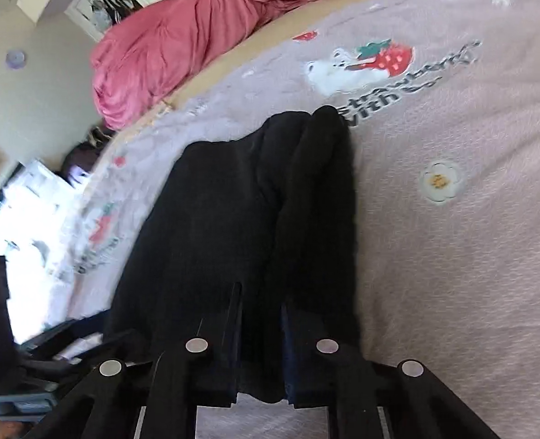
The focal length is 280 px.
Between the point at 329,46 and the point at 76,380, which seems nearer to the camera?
the point at 76,380

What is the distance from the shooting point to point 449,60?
0.22 metres

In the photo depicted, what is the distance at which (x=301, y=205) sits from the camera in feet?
0.52

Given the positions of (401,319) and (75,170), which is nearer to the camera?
(401,319)

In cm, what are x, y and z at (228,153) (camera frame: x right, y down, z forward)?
(-4.1, -6.7, 27.4)

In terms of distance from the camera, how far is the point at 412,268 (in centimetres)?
14.7

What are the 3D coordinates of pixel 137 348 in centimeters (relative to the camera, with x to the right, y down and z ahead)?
(-8.4, 8.2, 15.0)

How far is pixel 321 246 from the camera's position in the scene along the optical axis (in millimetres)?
151

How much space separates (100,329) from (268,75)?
45.9cm

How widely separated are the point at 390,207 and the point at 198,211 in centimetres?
14.3

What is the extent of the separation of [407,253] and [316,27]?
555 millimetres

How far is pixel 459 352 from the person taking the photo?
0.10m

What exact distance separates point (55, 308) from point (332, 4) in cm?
106.9

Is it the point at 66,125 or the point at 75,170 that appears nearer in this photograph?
the point at 75,170

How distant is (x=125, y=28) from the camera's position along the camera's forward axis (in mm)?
1005

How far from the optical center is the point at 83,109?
216.3 centimetres

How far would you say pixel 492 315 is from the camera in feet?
0.34

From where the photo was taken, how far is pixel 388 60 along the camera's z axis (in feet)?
0.93

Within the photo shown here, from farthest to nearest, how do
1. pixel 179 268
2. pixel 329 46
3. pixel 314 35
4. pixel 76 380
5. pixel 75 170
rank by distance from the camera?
1. pixel 75 170
2. pixel 314 35
3. pixel 329 46
4. pixel 179 268
5. pixel 76 380

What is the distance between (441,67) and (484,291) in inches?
9.35

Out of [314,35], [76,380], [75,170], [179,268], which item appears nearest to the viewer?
[76,380]

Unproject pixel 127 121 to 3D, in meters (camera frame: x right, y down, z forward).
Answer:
(-0.714, -0.498, 1.217)

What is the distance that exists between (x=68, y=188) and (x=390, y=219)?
2.04 m
